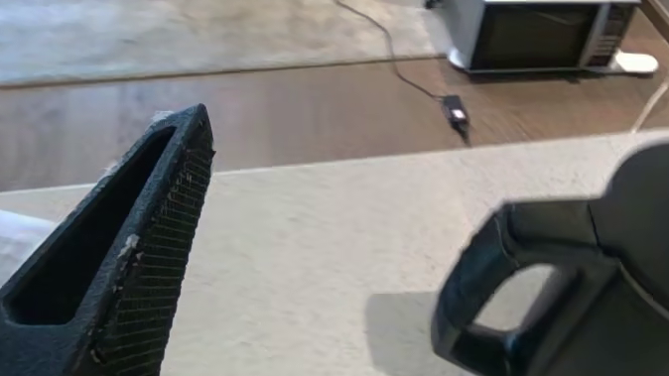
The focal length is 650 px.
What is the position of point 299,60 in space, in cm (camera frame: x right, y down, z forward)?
(-9.8, -37.5, 186.1)

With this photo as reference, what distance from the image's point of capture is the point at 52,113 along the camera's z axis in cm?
172.0

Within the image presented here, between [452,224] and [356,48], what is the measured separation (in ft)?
4.772

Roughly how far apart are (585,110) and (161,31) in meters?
1.255

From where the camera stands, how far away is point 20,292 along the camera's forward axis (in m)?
0.086

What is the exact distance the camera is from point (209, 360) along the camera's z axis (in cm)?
43.3

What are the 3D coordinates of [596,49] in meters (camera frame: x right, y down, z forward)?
(0.748, -0.397, 1.739)

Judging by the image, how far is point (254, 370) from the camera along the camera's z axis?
0.428 meters

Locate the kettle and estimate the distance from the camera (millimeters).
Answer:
(637, 341), 277 millimeters

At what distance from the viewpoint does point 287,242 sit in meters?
0.493

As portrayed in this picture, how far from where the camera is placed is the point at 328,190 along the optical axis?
1.729 ft

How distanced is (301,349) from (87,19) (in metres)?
1.787

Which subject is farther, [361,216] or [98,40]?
[98,40]

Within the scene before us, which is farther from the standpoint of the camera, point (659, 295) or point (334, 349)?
point (334, 349)

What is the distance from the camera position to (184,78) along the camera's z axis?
71.15 inches

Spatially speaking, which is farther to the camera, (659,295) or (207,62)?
(207,62)

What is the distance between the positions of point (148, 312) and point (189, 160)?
0.028 m

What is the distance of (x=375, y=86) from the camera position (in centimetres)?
179.0
